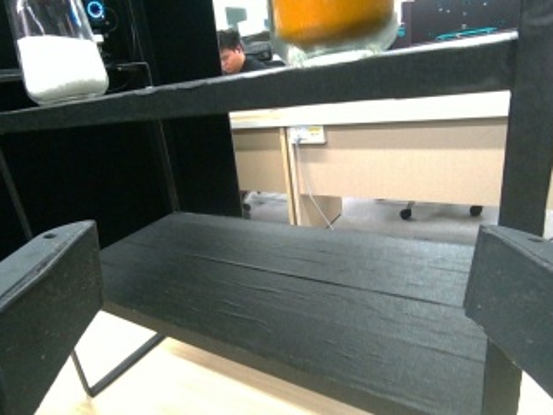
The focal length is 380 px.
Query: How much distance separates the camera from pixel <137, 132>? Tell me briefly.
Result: Roughly 152.3 cm.
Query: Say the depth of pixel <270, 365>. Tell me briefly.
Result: Maybe 22.2 cm.
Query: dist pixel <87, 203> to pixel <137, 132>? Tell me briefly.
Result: Around 37.6 cm, point to point.
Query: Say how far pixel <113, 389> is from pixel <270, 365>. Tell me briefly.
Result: Looks like 22.1 cm.
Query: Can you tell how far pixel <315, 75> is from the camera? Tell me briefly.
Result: Depth: 15.7 cm.
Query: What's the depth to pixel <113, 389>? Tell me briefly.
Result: The camera is 35.3 cm from pixel <113, 389>.
